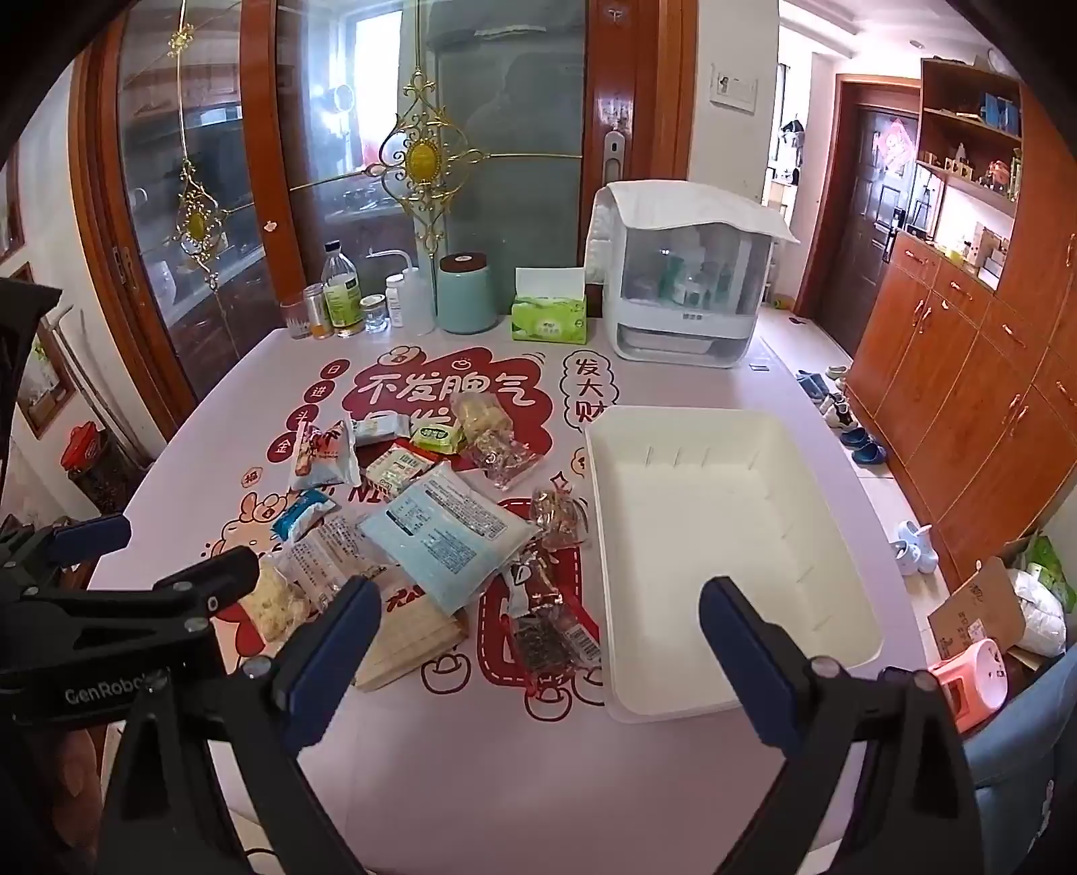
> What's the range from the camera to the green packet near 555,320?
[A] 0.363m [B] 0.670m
[B] 0.670m
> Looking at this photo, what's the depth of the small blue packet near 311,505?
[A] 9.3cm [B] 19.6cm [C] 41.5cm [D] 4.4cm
[C] 41.5cm
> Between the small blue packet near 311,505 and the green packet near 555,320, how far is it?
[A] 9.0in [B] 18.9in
[B] 18.9in
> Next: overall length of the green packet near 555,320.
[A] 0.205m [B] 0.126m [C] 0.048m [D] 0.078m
[B] 0.126m
